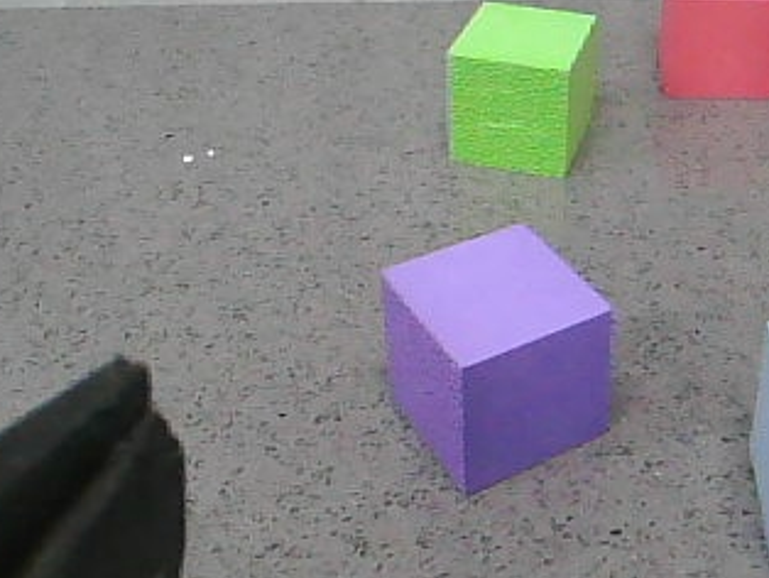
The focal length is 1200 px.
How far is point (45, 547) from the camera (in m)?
0.085
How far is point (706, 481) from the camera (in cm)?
42.3
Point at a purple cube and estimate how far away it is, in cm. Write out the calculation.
Location: (498, 331)
Edges: (454, 246), (552, 457)
Size in pixels = sqrt((552 - 454)**2 + (457 - 246)**2) = 233 px
Real size ~ 8.3 cm
Depth = focal length * real size / size in pixels = 1200 * 8.3 / 233 = 42.7 cm
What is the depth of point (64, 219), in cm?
54.9
